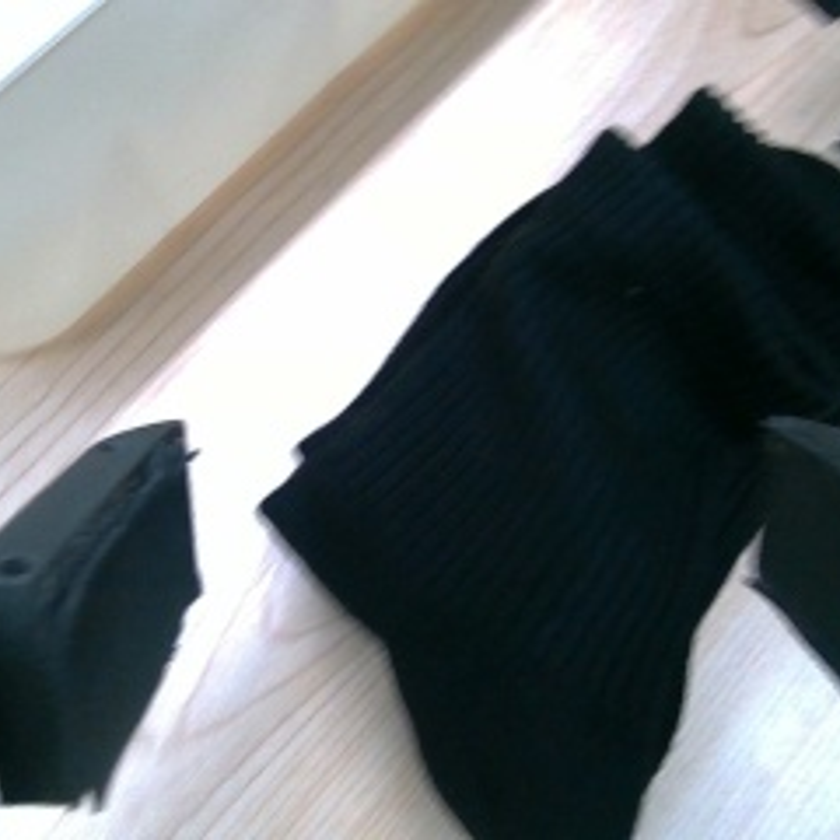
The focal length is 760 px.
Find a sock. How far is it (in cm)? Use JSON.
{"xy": [516, 509], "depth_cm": 15.5}
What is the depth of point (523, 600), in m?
0.15
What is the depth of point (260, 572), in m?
0.17
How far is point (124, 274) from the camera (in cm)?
17.9
